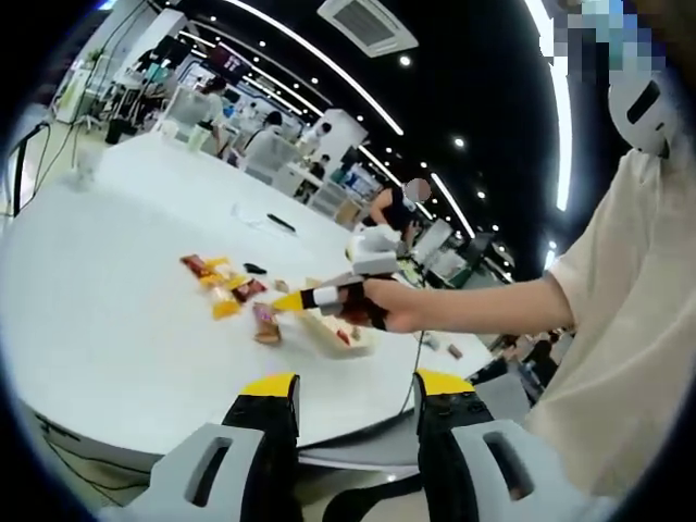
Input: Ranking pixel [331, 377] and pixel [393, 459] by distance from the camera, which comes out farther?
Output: pixel [331, 377]
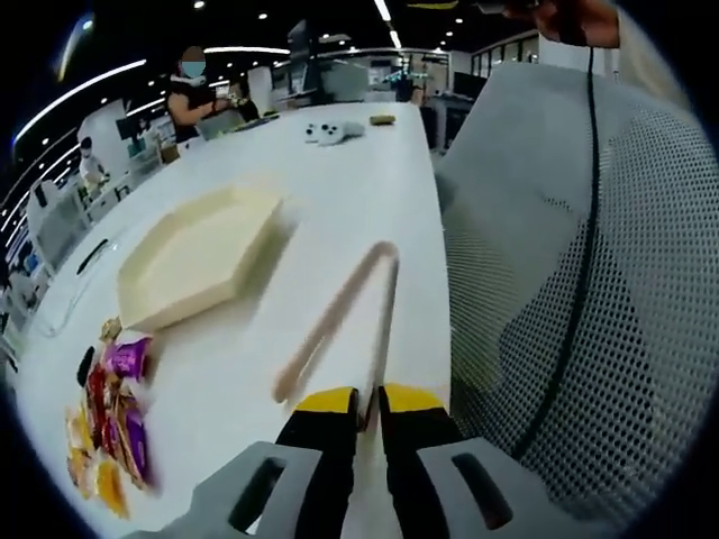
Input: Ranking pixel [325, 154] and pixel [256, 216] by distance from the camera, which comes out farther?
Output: pixel [325, 154]
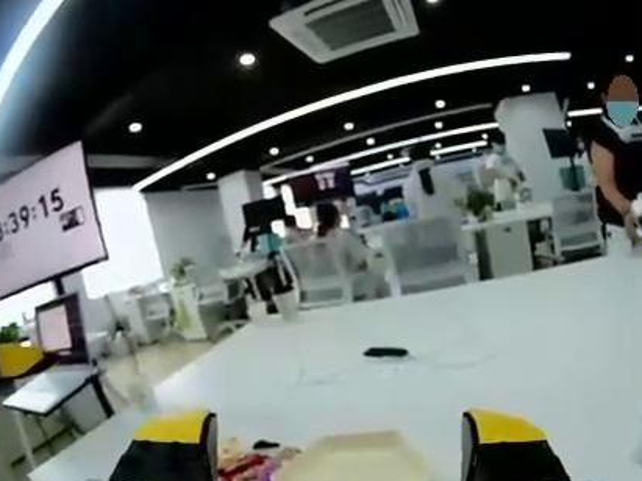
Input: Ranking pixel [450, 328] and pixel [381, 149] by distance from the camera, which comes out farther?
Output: pixel [381, 149]
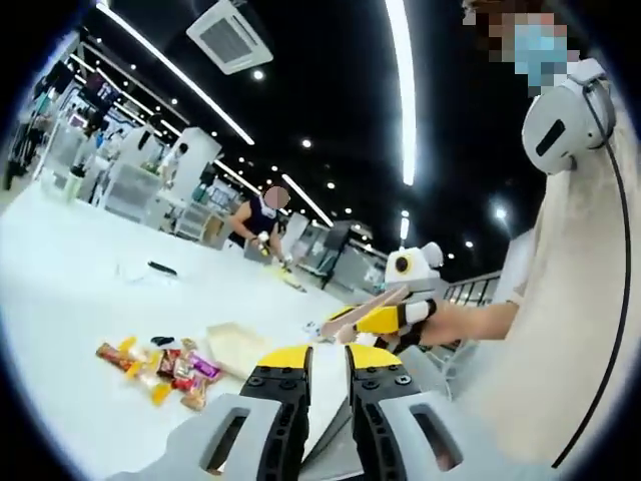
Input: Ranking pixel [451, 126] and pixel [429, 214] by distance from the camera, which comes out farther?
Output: pixel [429, 214]
